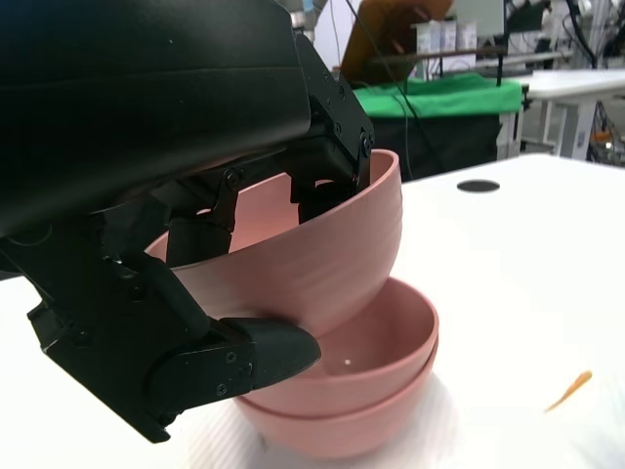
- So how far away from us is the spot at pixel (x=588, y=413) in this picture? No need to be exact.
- 0.20 meters
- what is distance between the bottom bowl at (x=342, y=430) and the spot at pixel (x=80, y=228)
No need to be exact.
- 0.14 meters
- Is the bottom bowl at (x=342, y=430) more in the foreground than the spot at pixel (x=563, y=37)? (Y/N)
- Y
